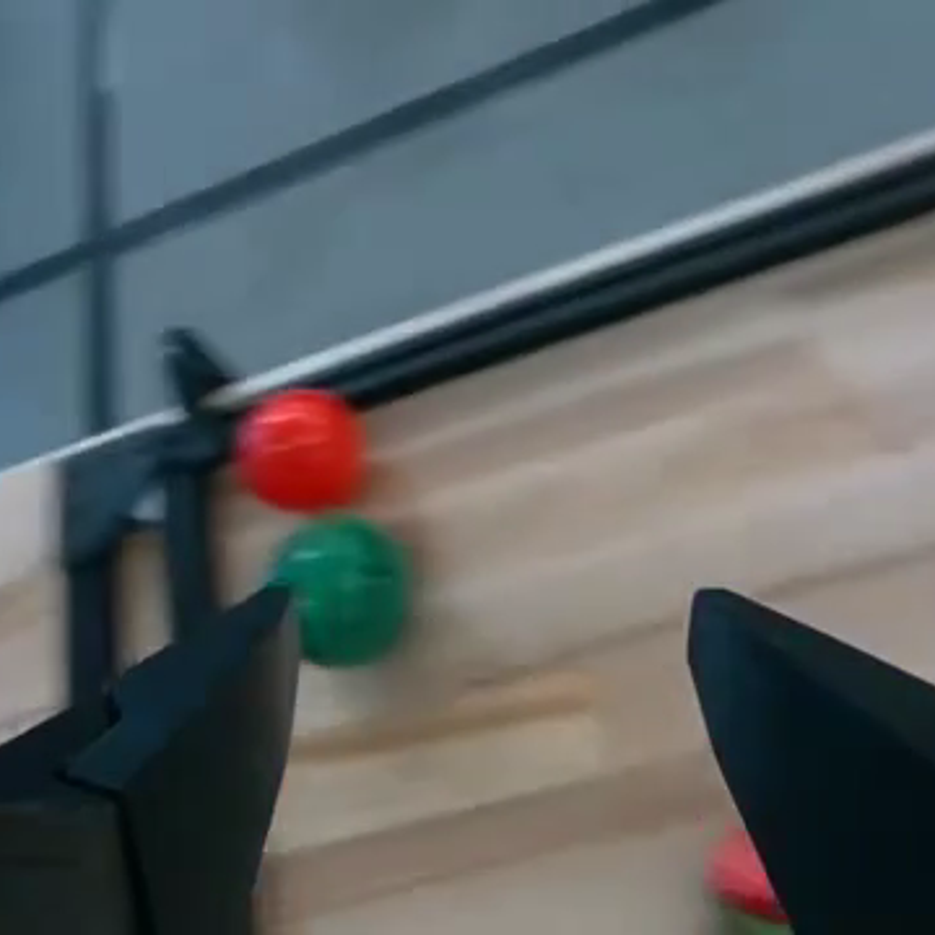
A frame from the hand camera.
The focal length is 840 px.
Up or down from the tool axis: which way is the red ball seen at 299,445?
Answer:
Move the gripper down.
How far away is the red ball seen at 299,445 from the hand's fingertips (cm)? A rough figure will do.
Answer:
Close to 26 cm.
